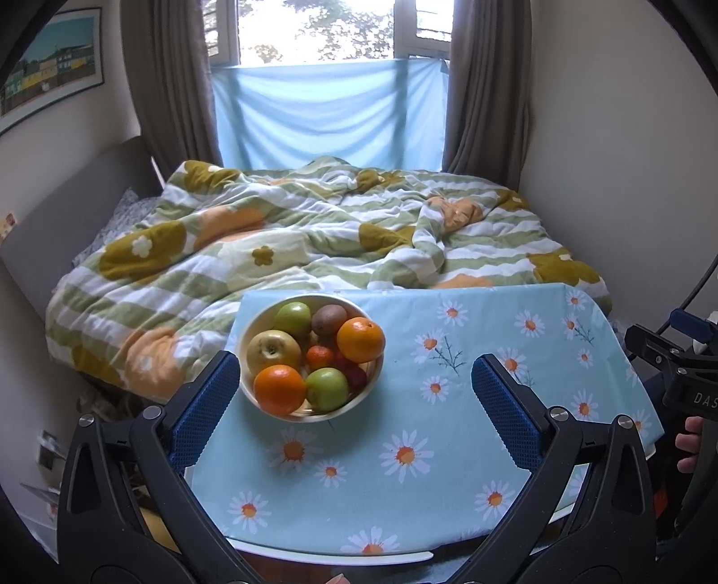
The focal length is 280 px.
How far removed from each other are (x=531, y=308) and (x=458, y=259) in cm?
41.3

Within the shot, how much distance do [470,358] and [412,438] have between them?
14.9 centimetres

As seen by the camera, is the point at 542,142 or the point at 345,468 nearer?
the point at 345,468

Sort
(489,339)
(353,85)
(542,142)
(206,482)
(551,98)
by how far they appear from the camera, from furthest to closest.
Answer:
(353,85) > (542,142) > (551,98) > (489,339) > (206,482)

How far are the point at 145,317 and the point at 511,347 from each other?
88.3 centimetres

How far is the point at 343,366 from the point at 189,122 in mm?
1464

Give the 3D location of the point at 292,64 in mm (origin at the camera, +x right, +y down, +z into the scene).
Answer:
(-346, -1118, 1128)

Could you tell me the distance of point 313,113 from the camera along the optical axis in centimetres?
132.7

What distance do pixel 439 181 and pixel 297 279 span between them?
34.24 inches

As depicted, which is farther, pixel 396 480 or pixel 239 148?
pixel 239 148

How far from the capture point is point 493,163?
135.0 centimetres

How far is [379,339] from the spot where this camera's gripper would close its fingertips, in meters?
0.202

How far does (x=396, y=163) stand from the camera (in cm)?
153.4

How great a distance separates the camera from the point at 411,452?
0.906ft

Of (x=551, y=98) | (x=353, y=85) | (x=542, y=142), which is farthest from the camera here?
(x=353, y=85)

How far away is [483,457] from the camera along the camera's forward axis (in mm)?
260

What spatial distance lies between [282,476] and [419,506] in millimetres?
161

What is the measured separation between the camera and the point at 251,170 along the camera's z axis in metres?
1.431

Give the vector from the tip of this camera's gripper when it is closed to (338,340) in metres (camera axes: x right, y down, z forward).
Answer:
(-0.022, 0.044, 0.193)

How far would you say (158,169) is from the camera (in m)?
1.227

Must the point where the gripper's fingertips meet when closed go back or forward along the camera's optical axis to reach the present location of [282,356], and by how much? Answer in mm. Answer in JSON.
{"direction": "forward", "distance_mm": 183}

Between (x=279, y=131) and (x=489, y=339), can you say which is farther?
(x=279, y=131)

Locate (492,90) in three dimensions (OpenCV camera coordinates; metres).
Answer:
(0.699, -0.953, 1.078)

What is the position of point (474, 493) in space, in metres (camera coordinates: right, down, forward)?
(0.137, 0.256, 0.225)

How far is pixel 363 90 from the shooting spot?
4.102 feet

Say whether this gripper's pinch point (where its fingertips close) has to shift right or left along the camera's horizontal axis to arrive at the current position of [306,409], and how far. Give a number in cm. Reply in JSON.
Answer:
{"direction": "left", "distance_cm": 6.3}

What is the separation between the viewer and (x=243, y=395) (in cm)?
32.8
